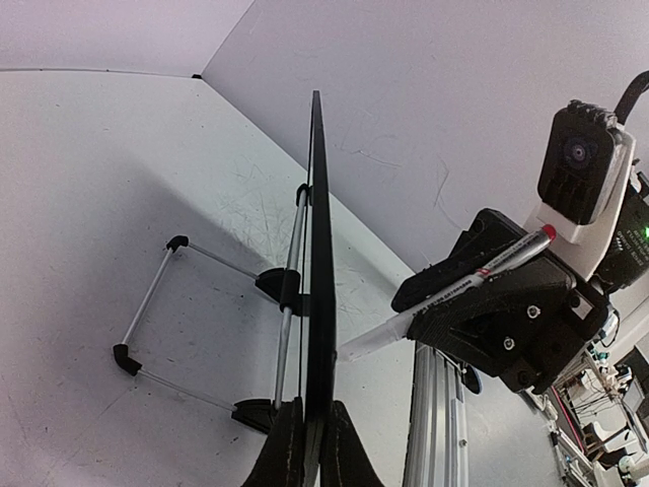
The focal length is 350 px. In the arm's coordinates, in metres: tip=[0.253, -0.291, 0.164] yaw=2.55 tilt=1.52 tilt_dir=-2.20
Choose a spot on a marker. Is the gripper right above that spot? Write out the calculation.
Marker: pixel (534, 242)
Going straight down, the gripper lands: below the picture
Error right in the picture ~ 0.072 m
Error up in the picture ~ 0.068 m
Picture right, in the arm's axes = (cos(yaw), sin(yaw)) = (cos(2.55), sin(2.55)) = (-0.830, 0.558)
Picture up, in the arm's axes = (-sin(yaw), cos(yaw)) = (-0.558, -0.830)
Move = error right * picture right + error up * picture up = 0.072 * (-0.830, 0.558) + 0.068 * (-0.558, -0.830) = (-0.098, -0.016) m
Target = tip + move = (0.253, -0.291) + (-0.098, -0.016) = (0.155, -0.307) m
Length of the move = sqrt((-0.098)**2 + (-0.016)**2) = 0.099 m
Lined up (within 0.02 m)? 0.099 >= 0.02, so no
